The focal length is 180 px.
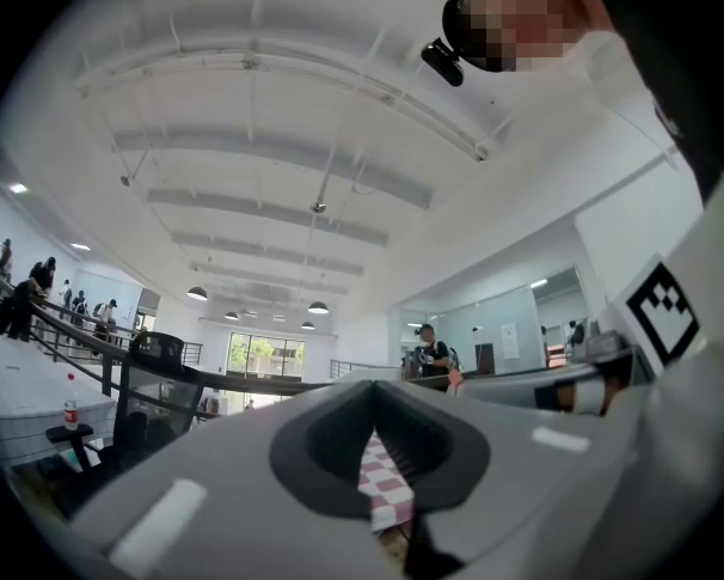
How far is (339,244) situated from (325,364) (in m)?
4.018

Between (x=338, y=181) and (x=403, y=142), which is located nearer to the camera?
(x=403, y=142)

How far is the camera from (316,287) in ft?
18.314

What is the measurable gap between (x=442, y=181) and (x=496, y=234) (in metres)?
1.280

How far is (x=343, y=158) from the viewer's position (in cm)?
217.6

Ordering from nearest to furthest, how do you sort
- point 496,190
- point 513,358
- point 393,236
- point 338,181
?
point 496,190 < point 338,181 < point 513,358 < point 393,236

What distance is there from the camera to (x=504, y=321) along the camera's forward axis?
2977 millimetres

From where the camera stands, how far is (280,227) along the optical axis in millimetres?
3561

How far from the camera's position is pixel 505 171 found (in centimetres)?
153.7

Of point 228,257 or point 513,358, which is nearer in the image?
point 513,358

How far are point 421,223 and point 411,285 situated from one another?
3.830 ft

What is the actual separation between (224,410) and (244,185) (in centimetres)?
606.9

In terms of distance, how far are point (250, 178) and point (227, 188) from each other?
1.859 feet

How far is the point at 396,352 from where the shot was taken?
12.683 feet

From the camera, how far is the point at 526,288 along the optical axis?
2.673 metres

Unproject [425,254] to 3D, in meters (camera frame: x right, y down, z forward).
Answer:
(1.074, -0.607, 2.897)

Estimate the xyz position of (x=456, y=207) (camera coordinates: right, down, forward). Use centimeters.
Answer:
(138.8, -122.0, 232.3)

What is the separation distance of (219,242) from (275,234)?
160.3cm

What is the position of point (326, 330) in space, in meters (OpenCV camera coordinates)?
(-1.245, 1.433, 6.205)

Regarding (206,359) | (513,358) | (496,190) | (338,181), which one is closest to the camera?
(496,190)

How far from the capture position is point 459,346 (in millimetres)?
3803

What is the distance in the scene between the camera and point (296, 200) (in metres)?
3.015

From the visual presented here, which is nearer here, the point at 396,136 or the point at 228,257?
the point at 396,136
